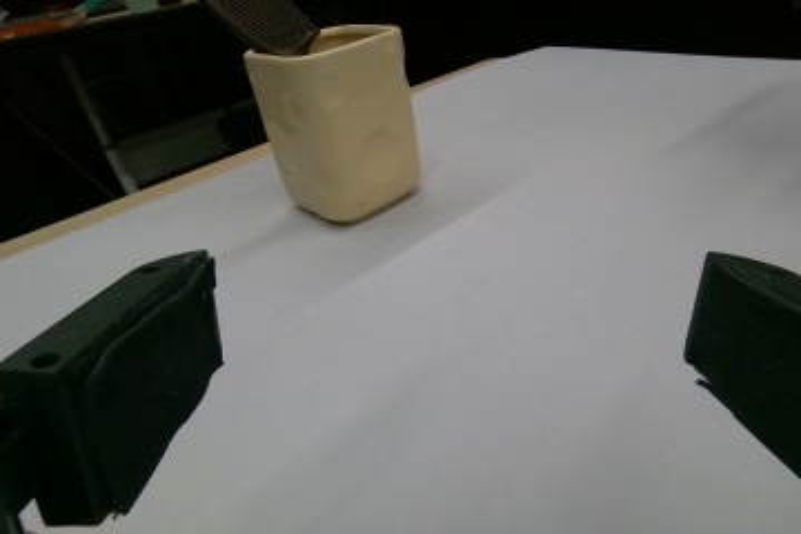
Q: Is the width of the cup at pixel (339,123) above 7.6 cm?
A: yep
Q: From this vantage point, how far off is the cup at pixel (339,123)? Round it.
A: approx. 29 cm
